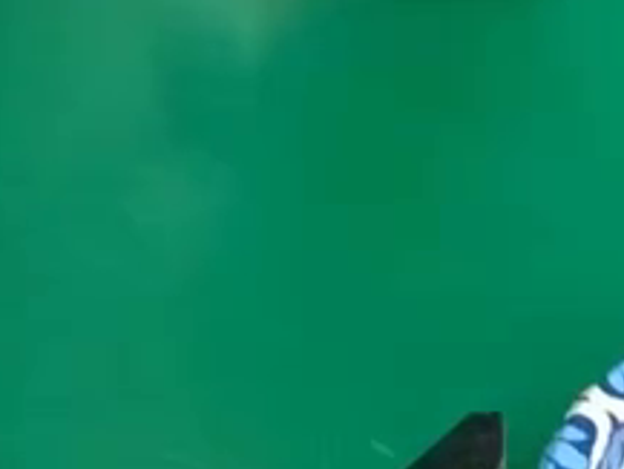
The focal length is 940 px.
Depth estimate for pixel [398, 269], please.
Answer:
0.357 m
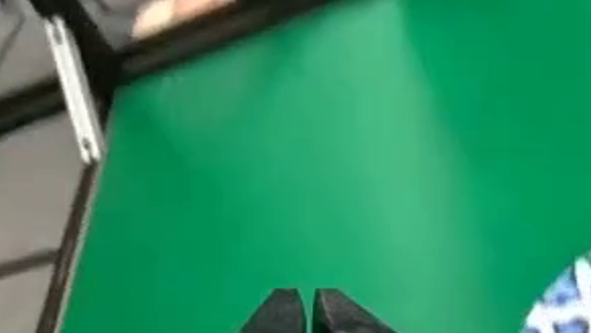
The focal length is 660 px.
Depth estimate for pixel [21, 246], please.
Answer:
2.127 m
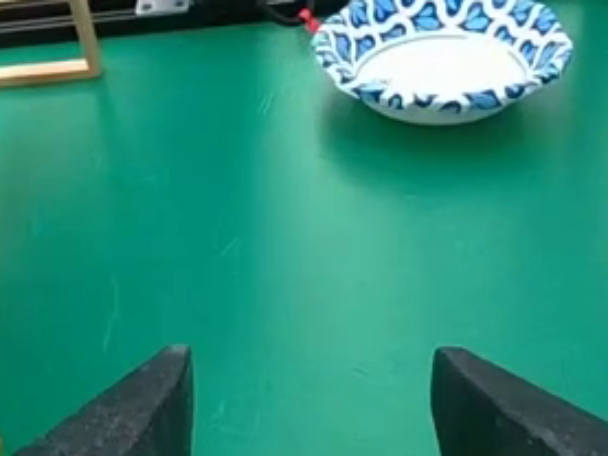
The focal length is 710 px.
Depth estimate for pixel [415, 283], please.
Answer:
0.413 m
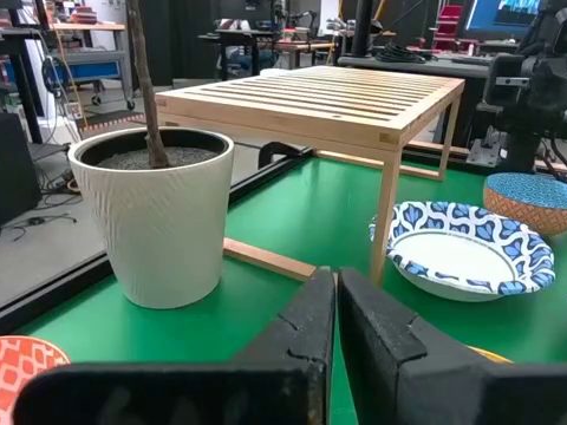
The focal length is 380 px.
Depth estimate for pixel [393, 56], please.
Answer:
1.158 m
